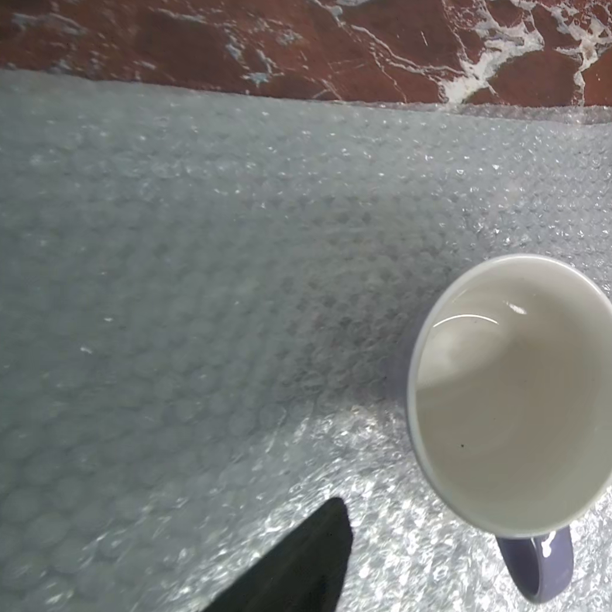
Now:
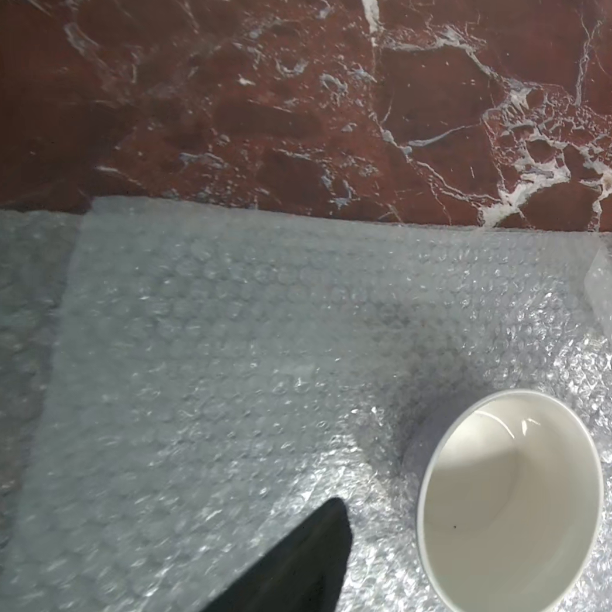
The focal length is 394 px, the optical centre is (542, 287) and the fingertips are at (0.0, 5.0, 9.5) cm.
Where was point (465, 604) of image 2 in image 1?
[491, 516]
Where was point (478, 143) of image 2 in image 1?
[427, 2]
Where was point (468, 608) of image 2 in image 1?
[495, 519]
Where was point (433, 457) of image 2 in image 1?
[413, 362]
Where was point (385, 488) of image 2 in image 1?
[372, 414]
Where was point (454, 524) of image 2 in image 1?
[459, 443]
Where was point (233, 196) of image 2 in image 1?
[103, 72]
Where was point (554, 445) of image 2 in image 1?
[560, 317]
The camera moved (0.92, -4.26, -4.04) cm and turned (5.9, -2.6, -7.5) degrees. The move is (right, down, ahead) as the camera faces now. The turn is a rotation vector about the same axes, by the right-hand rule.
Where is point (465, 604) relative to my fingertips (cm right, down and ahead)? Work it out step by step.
In image 1: (491, 516)
Lens distortion: small, but non-square pixels can throw off triangulation
Depth by eye ≈ 15.3 cm
Right of the camera ≈ -3.0 cm
Down from the camera ≈ 11.6 cm
Offset = (right, down, depth) − fingertips = (-3.0, 11.6, 15.3) − (0.0, 5.0, 9.5) = (-3.0, 6.6, 5.8) cm
Would closing now pinch that exact spot? no
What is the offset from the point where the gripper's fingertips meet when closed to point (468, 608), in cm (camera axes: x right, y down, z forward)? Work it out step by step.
In image 1: (495, 519)
Lens distortion: small, but non-square pixels can throw off triangulation
Depth by eye ≈ 15.3 cm
Right of the camera ≈ -2.9 cm
Down from the camera ≈ 11.7 cm
Offset = (right, down, depth) − fingertips = (-2.9, 11.7, 15.3) − (0.0, 5.0, 9.5) = (-2.9, 6.7, 5.8) cm
Would closing now pinch that exact spot? no
